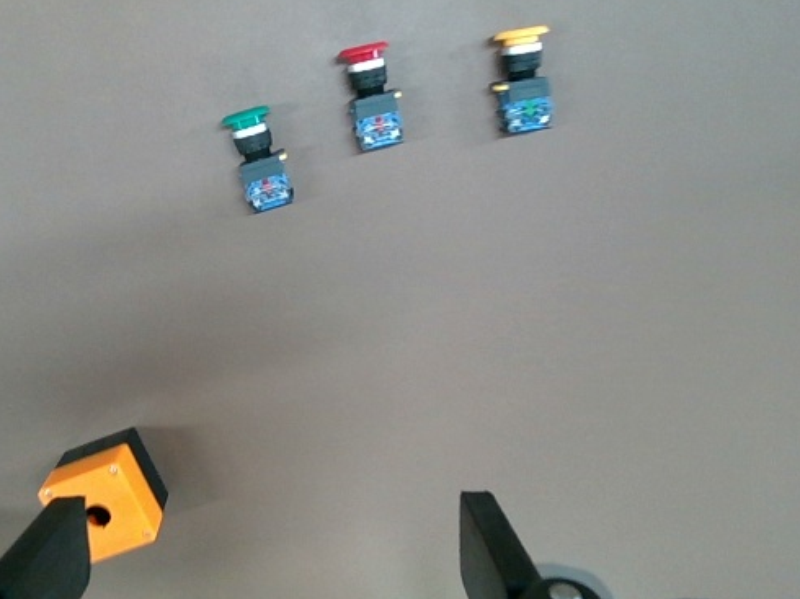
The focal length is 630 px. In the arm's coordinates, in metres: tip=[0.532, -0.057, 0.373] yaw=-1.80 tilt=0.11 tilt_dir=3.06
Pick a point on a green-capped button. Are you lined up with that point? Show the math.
Green-capped button: at (255, 159)
Where the gripper would land: (290, 244)
Gap right in the image ≈ -0.026 m
Gap up in the image ≈ 0.071 m
Image right, in the arm's axes = (cos(yaw), sin(yaw)) = (cos(-1.80), sin(-1.80)) = (-0.227, -0.974)
Image up, in the arm's axes = (-sin(yaw), cos(yaw)) = (0.974, -0.227)
Move = gap right × image right + gap up × image up = -0.026 × (-0.227, -0.974) + 0.071 × (0.974, -0.227) = (0.075, 0.009) m
Target = tip + move = (0.532, -0.057) + (0.075, 0.009) = (0.607, -0.048) m
Length of the move = √(0.075² + 0.009²) = 0.076 m
Lined up (within 0.02 m)? 0.076 ≥ 0.02, so no
